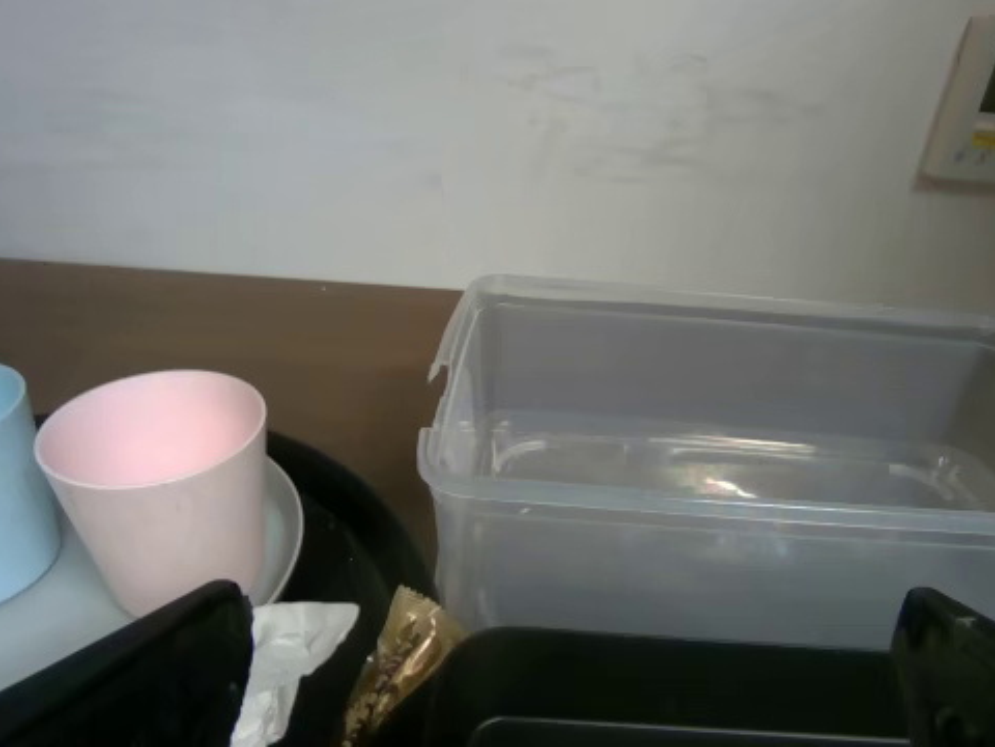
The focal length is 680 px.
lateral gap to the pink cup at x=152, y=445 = Left: 186 millimetres.
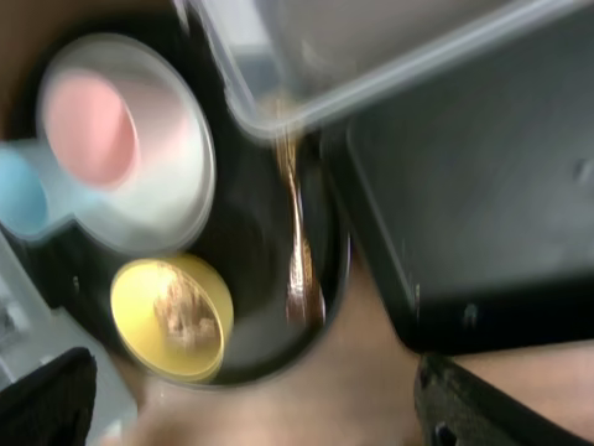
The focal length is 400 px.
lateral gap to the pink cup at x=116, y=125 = Left: 94 millimetres.
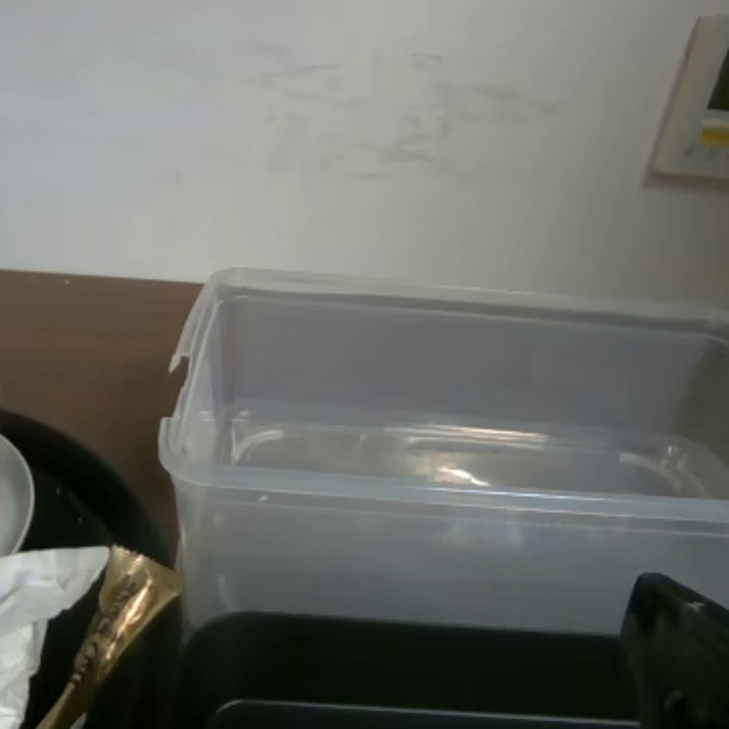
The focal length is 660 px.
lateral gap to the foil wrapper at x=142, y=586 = Left: 63 millimetres.
